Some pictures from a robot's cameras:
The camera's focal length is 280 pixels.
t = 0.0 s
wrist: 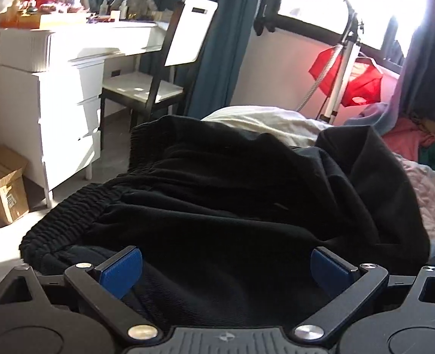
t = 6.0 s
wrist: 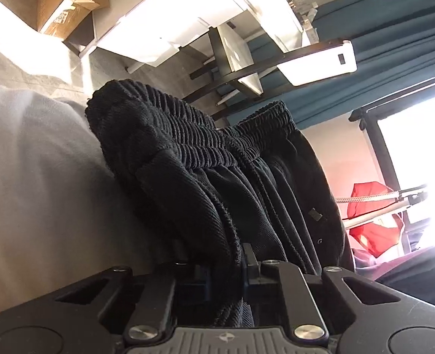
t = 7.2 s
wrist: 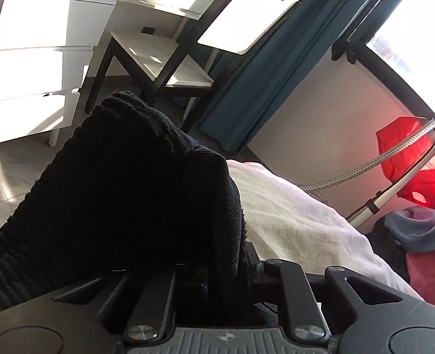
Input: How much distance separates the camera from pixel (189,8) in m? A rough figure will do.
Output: The range from the camera to pixel (189,8) is 0.9 m.
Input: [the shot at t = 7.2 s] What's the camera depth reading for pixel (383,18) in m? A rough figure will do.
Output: The depth of pixel (383,18) is 1.1 m.
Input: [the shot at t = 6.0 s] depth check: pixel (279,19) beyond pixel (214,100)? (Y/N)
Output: N
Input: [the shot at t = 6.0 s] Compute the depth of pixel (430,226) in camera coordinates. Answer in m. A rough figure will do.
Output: The camera is separated from pixel (430,226) by 1.5 m.
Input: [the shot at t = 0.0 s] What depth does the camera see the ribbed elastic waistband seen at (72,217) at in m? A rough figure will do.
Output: The distance between the lens and the ribbed elastic waistband seen at (72,217) is 0.3 m.
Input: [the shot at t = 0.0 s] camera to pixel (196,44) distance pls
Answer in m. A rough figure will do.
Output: The estimated depth of pixel (196,44) from the camera is 1.4 m.
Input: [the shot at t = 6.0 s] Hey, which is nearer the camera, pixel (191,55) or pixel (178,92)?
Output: Of pixel (191,55) and pixel (178,92), the shallower in depth is pixel (178,92).
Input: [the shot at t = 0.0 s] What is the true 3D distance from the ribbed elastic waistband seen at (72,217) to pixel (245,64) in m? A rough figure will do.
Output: Going straight from the ribbed elastic waistband seen at (72,217) to pixel (245,64) covers 1.7 m.
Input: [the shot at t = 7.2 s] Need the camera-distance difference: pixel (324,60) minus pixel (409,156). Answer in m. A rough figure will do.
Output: Behind pixel (409,156), at a greater camera distance, sits pixel (324,60), by 0.4 m.
